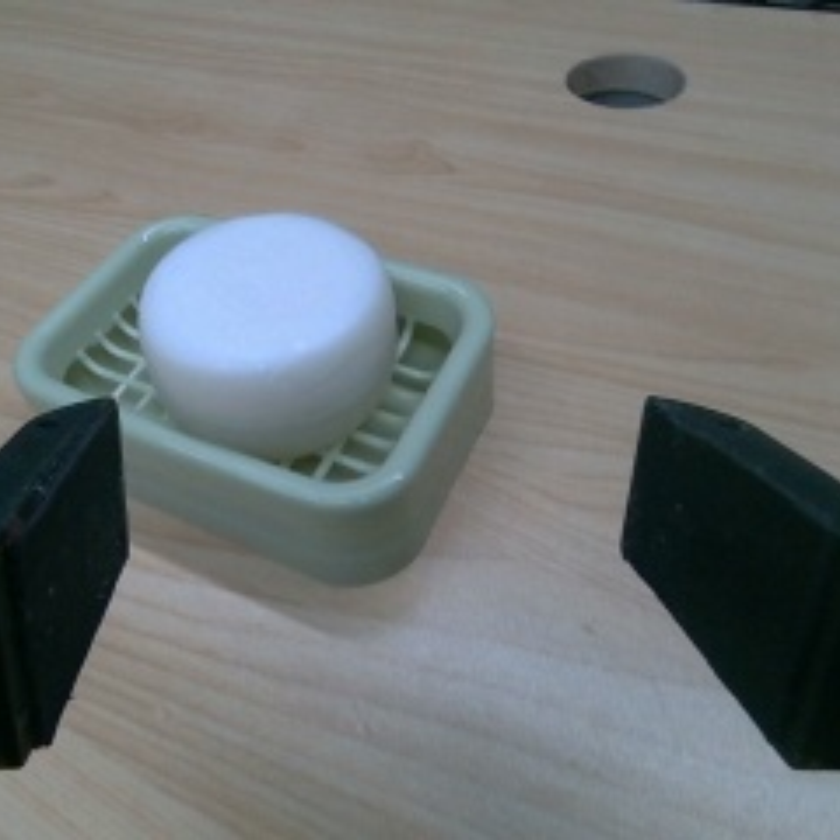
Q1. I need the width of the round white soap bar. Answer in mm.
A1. Probably around 61 millimetres.

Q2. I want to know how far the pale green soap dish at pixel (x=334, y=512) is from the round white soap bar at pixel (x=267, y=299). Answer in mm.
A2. It's about 54 millimetres.

